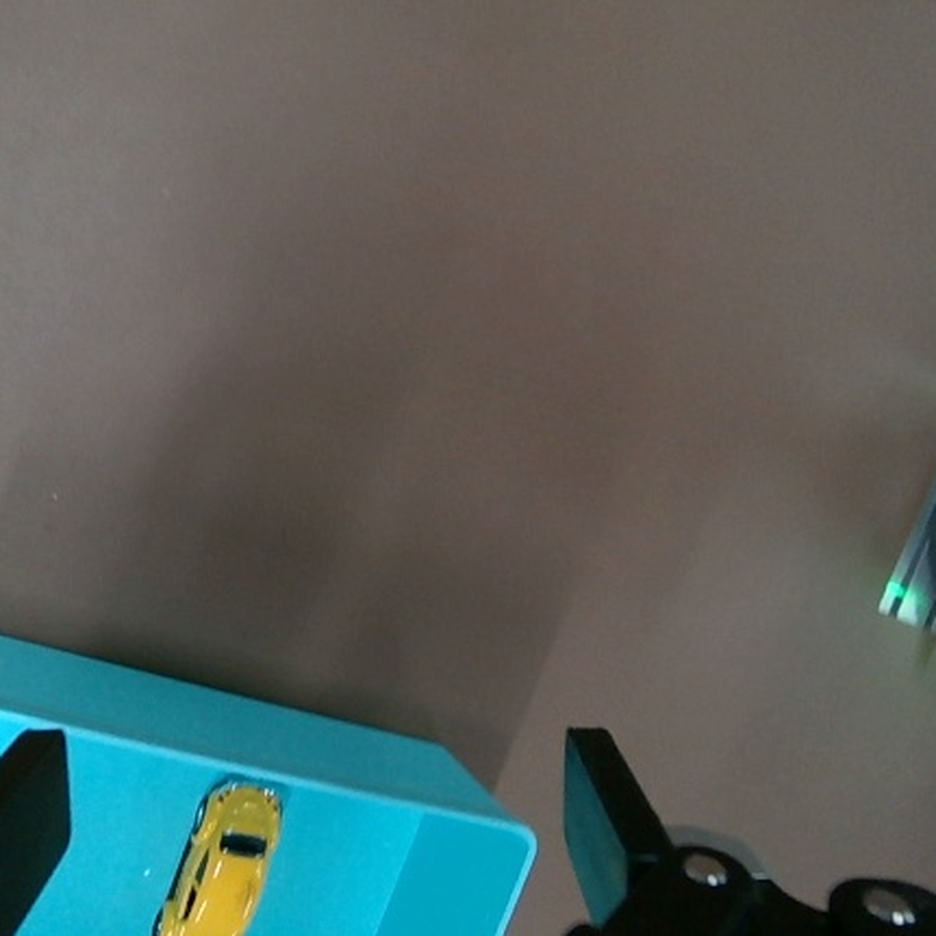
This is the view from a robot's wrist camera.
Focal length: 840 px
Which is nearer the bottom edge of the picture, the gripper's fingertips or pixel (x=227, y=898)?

pixel (x=227, y=898)

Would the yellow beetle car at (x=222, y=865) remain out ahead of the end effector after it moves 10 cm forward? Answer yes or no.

yes

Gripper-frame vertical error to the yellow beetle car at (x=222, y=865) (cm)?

down: 19.4 cm

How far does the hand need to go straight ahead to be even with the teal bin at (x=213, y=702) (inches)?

about 10.8 in

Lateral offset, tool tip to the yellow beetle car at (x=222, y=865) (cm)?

left: 6.9 cm

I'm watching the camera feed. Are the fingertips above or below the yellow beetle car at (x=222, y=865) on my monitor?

above

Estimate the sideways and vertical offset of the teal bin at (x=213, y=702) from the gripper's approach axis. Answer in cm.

left: 7.4 cm, down: 11.0 cm

